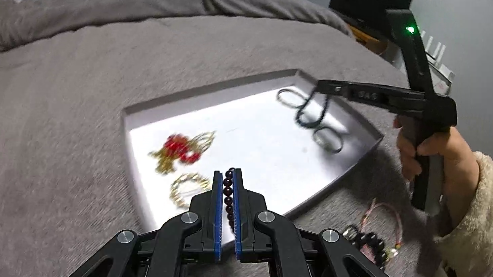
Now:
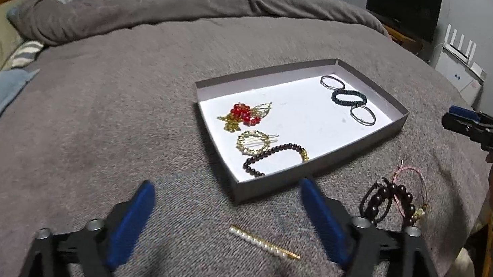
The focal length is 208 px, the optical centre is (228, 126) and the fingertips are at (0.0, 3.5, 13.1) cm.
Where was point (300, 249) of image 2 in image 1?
out of view
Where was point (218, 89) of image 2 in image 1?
[151, 114]
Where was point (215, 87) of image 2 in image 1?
[147, 112]
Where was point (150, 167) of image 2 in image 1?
[75, 221]
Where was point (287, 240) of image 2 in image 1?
out of view
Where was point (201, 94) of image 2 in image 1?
[130, 122]
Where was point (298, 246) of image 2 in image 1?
out of view
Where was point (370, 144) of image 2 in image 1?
[336, 181]
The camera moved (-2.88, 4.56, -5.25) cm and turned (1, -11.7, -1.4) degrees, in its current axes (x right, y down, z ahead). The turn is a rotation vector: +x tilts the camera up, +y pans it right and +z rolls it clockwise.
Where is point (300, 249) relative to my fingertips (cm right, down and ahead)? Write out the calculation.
In image 1: out of view, so can't triangulate
Depth by eye ≈ 14.8 cm
Right of the camera ≈ 6.2 cm
Down from the camera ≈ 10.6 cm
From the fingertips = (right, down, depth) − fingertips = (6.2, 10.6, 14.8) − (0.0, 3.5, 13.1) = (6.2, 7.1, 1.7) cm
Between the fingers? no
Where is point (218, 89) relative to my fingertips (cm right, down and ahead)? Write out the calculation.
In image 1: (151, 114)
Lens distortion: small
Without the rotation = (151, 114) rotated by (-1, 11.7, 1.4) degrees = (197, 117)
Disparity in y = 117 − 89 = 28 px
Pixels from centre = 117 − 126 = -9 px
Depth = (focal length × move down − pixels from centre × move ahead) / disparity = (208 × 4.56 − (-9) × (-5.25)) / 28 = (948.48 − 47.25) / 28 = 901.23 / 28 = 32.2 cm
Right of the camera ≈ -1.6 cm
Down from the camera ≈ -5.9 cm
From the fingertips = (right, down, depth) − fingertips = (-1.6, -5.9, 32.2) − (0.0, 3.5, 13.1) = (-1.6, -9.4, 19.1) cm
Between the fingers? no
